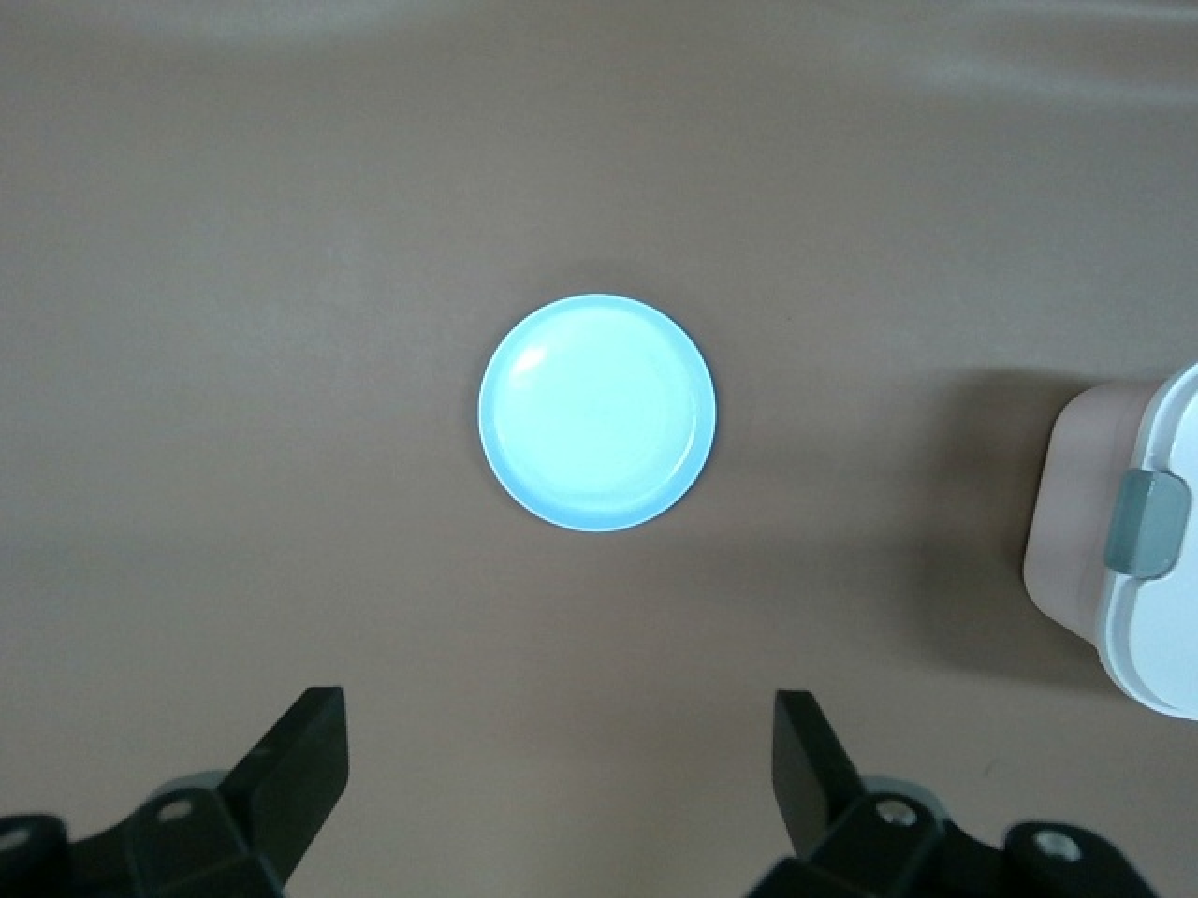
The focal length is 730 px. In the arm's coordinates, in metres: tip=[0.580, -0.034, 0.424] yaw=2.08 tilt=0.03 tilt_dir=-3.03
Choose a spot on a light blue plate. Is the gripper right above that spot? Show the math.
Light blue plate: pixel (596, 397)
Where the gripper would land: (588, 500)
Gap right in the picture ≈ 0.008 m
Gap up in the picture ≈ 0.082 m
Picture right, in the arm's axes = (cos(yaw), sin(yaw)) = (cos(2.08), sin(2.08)) = (-0.487, 0.873)
Picture up, in the arm's axes = (-sin(yaw), cos(yaw)) = (-0.873, -0.487)
Move = gap right * picture right + gap up * picture up = 0.008 * (-0.487, 0.873) + 0.082 * (-0.873, -0.487) = (-0.075, -0.033) m
New position = tip + move = (0.580, -0.034) + (-0.075, -0.033) = (0.505, -0.067) m
Distance to move = sqrt((-0.075)^2 + (-0.033)^2) = 0.082 m
Lined up (within 0.02 m)? 0.082 >= 0.02, so no
